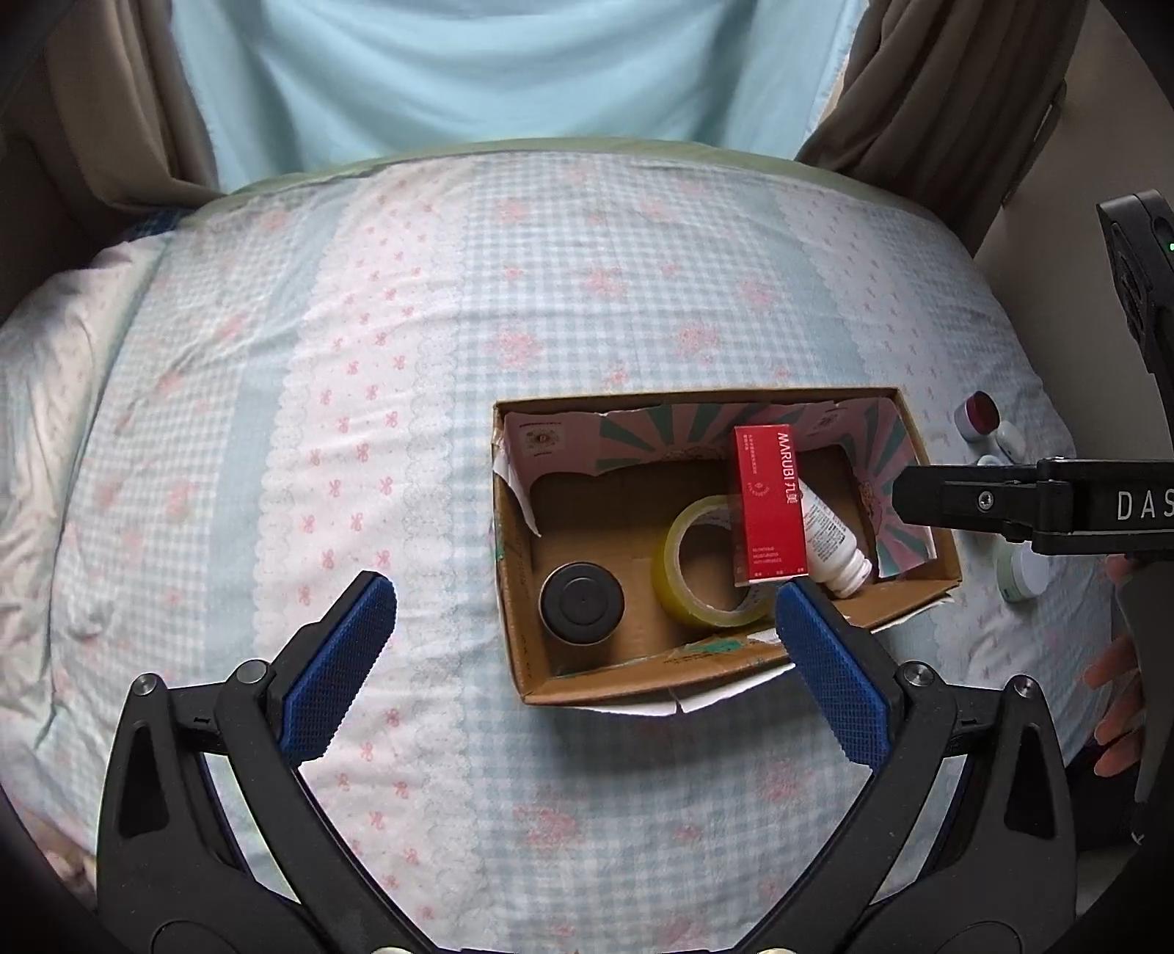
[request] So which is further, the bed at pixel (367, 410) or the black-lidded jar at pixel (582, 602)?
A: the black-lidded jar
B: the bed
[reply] B
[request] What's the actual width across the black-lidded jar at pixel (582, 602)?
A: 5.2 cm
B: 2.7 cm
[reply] A
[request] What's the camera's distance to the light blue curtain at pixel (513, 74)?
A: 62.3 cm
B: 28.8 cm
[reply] A
